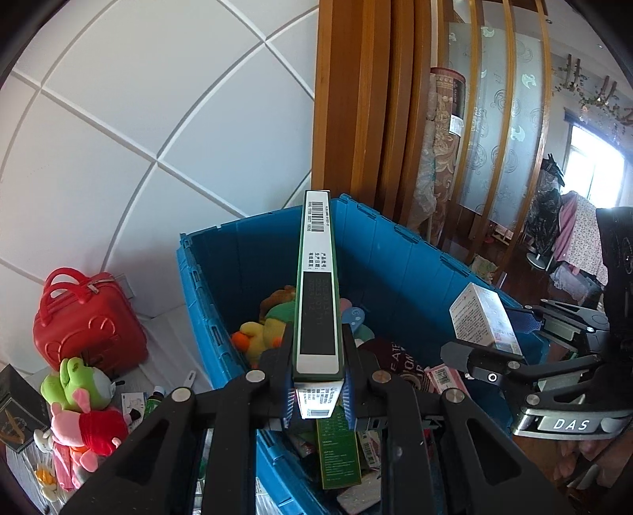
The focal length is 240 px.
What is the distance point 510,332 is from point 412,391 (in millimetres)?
105

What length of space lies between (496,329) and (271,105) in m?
0.696

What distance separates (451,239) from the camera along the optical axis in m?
1.396

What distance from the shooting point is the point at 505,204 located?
39.57 inches

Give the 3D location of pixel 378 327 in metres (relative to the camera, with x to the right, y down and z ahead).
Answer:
(0.156, 0.147, 0.581)

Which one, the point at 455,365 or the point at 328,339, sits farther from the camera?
the point at 455,365

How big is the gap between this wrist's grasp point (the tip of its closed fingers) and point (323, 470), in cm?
25.1

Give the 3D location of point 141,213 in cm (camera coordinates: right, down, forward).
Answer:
(-43.5, -13.7, 48.0)

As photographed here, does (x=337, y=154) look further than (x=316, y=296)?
Yes

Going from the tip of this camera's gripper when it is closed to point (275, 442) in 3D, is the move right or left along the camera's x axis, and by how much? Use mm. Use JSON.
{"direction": "left", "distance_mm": 33}

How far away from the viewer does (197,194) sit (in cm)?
56.3

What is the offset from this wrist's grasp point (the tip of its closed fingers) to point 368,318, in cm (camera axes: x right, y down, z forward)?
(13.7, 9.5, 47.8)

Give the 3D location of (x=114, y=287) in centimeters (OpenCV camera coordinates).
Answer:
(-45.6, 4.2, 40.8)

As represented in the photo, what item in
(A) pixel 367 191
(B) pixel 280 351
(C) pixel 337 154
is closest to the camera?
(B) pixel 280 351

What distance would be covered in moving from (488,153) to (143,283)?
1623 mm

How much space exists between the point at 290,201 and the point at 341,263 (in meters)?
0.285

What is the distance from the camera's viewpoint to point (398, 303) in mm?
506

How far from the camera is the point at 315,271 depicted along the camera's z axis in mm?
119

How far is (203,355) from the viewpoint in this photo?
25.1 cm

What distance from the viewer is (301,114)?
0.626 m

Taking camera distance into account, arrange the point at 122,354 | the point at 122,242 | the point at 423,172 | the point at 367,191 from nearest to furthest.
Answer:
1. the point at 122,354
2. the point at 122,242
3. the point at 367,191
4. the point at 423,172

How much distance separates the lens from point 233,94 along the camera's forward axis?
47.3cm

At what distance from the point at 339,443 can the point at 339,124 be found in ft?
2.359

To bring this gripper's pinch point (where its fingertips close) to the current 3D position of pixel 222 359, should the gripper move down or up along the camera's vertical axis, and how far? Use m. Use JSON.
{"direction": "down", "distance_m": 0.057}

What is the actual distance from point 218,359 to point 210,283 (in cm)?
32.2

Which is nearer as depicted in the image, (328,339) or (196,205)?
(328,339)

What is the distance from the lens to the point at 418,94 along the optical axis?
660 mm
